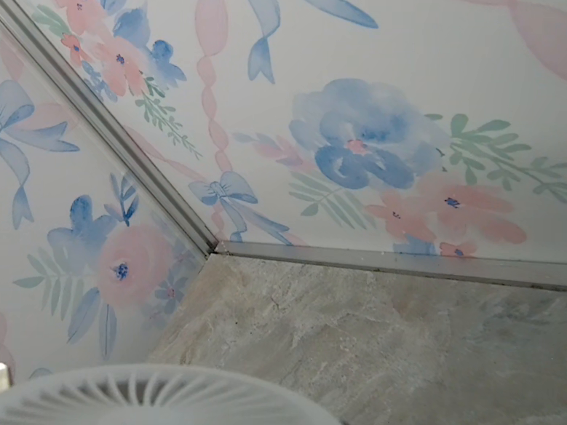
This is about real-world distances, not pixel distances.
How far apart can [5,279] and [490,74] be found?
0.645 m

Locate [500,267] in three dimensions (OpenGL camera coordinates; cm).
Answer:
(18.8, -4.4, -52.6)

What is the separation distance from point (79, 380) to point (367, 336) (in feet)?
1.634

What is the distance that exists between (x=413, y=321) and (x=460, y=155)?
177 millimetres

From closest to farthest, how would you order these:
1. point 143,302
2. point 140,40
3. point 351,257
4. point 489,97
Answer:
point 489,97
point 140,40
point 351,257
point 143,302

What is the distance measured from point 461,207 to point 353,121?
0.385 ft

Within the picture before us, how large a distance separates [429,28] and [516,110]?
83 mm

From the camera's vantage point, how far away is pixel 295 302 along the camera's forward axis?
66.5 cm

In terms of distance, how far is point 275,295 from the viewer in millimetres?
693

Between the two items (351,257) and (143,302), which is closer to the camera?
(351,257)

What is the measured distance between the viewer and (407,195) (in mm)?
518

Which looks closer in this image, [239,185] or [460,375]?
[460,375]

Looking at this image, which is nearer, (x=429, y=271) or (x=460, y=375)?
(x=460, y=375)

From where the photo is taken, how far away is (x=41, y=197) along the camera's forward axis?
701 millimetres

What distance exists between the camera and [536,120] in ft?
1.315

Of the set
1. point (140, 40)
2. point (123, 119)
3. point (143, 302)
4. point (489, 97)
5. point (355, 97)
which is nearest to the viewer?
point (489, 97)

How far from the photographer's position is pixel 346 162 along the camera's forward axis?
21.03 inches

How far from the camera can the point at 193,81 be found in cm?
57.8

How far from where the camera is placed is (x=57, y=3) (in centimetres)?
59.5

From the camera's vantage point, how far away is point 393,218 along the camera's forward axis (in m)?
0.557

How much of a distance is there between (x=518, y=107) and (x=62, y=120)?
612 mm

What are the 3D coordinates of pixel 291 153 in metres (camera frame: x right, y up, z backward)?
(0.003, 0.064, -0.577)

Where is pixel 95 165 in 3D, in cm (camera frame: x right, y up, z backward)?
(-31.3, 7.2, -76.5)
